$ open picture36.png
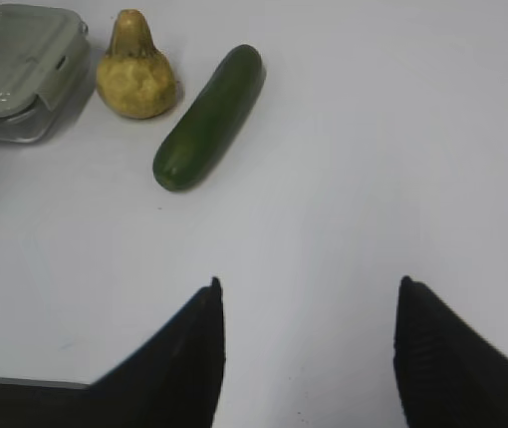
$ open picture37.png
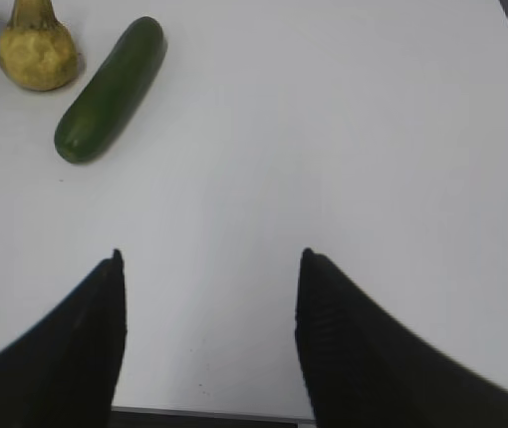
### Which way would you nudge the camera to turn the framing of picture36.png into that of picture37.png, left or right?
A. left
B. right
B

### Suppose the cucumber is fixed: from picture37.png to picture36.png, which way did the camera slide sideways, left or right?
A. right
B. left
B

